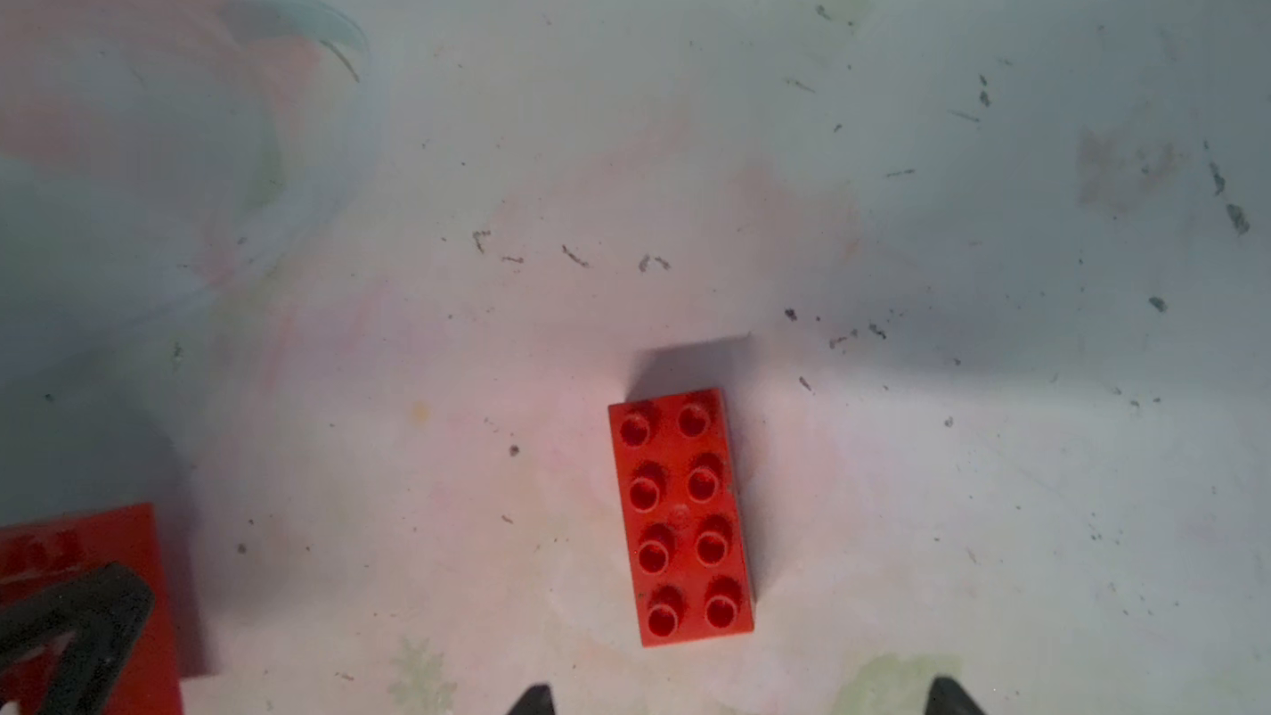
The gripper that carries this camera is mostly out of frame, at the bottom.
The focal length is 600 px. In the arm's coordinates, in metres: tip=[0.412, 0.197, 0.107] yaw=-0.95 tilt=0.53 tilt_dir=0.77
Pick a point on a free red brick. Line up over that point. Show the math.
Free red brick: pixel (681, 517)
Going straight down, the gripper lands at: (751, 577)
Error right in the image ~ -0.019 m
Error up in the image ~ 0.015 m
Image right, in the arm's axes = (cos(yaw), sin(yaw)) = (cos(-0.95), sin(-0.95)) = (0.582, -0.813)
Image up, in the arm's axes = (-sin(yaw), cos(yaw)) = (0.813, 0.582)
Move = error right * image right + error up * image up = -0.019 * (0.582, -0.813) + 0.015 * (0.813, 0.582) = (0.001, 0.024) m
New position = tip + move = (0.412, 0.197) + (0.001, 0.024) = (0.413, 0.221) m
Distance to move = sqrt(0.001**2 + 0.024**2) = 0.024 m
Lined up before the move (within 0.02 m)? 0.024 >= 0.02, so no
